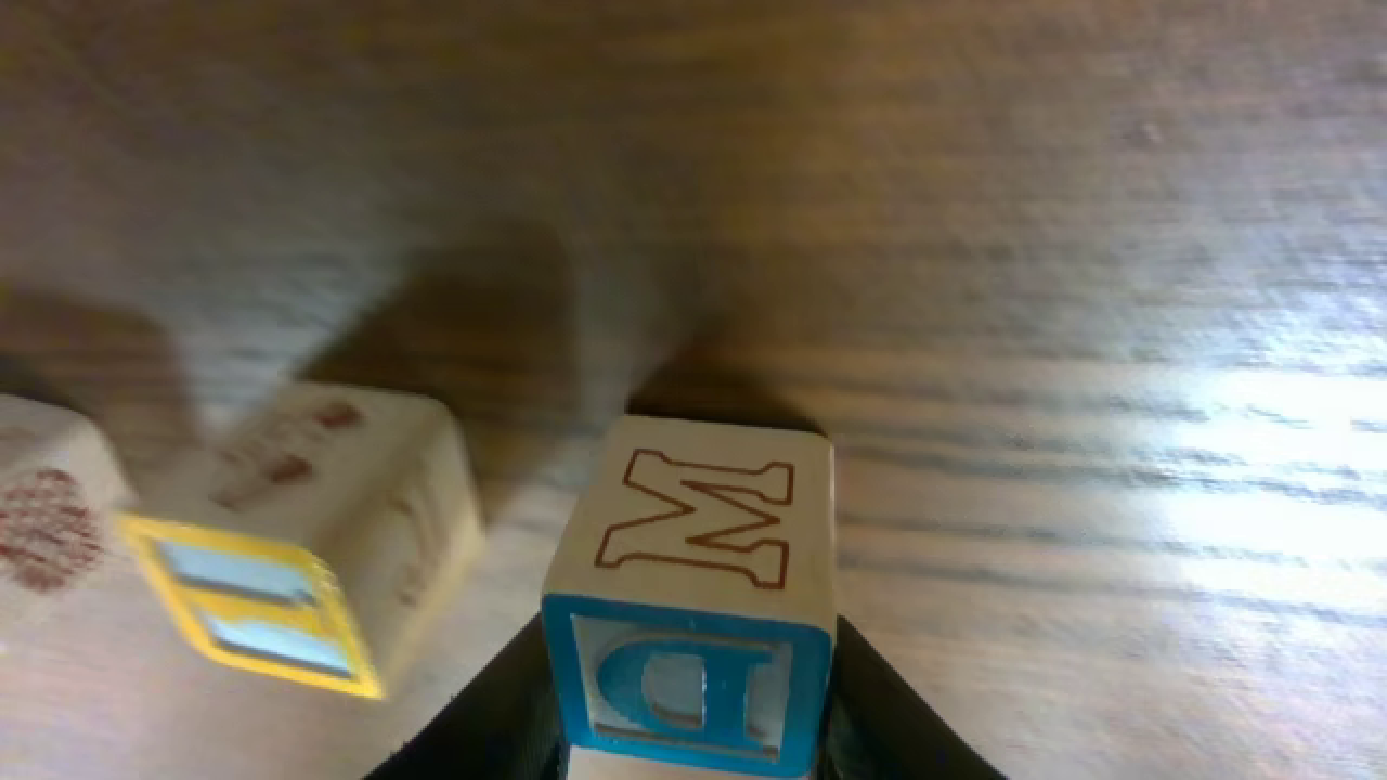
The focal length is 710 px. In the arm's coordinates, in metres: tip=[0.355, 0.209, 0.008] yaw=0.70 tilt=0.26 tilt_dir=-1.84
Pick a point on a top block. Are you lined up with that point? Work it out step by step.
Top block: pixel (690, 614)
Where the gripper would land: (685, 645)
Gap right in the picture ≈ 0.004 m
Gap up in the picture ≈ 0.023 m
Picture right, in the arm's axes = (cos(yaw), sin(yaw)) = (cos(0.70), sin(0.70)) = (0.765, 0.644)
Picture up, in the arm's axes = (-sin(yaw), cos(yaw)) = (-0.644, 0.765)
Move = gap right * picture right + gap up * picture up = 0.004 * (0.765, 0.644) + 0.023 * (-0.644, 0.765) = (-0.012, 0.020) m
Target = tip + move = (0.355, 0.209) + (-0.012, 0.020) = (0.343, 0.229) m
Distance to move = sqrt((-0.012)^2 + 0.020^2) = 0.023 m
Lined up (within 0.02 m)? 0.023 >= 0.02, so no
